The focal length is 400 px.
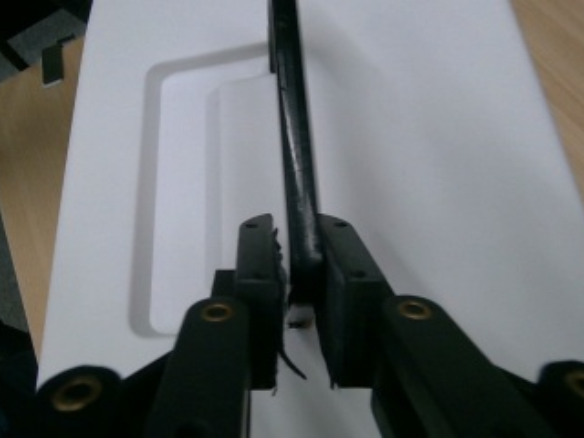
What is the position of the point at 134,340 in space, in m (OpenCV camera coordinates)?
(-0.047, 0.036, 0.113)

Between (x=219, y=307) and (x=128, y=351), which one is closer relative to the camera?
(x=219, y=307)

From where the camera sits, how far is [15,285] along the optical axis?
1.008 m

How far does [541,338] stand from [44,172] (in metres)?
0.363

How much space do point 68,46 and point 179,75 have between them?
0.951ft

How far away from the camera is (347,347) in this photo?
75 mm

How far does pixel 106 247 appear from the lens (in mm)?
140

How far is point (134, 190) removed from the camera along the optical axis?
146 millimetres

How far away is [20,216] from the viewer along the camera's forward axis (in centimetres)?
31.5

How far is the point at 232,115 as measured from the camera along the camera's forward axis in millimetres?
148

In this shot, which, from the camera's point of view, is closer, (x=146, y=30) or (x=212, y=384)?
(x=212, y=384)

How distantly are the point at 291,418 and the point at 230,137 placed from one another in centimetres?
9.4

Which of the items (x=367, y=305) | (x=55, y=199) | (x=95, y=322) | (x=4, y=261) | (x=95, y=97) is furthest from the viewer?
(x=4, y=261)

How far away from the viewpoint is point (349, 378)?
0.252 ft

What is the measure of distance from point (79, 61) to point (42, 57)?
0.130ft

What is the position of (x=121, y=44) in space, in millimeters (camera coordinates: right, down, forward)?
(-77, -79, 172)

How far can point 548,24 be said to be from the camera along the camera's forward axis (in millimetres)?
308
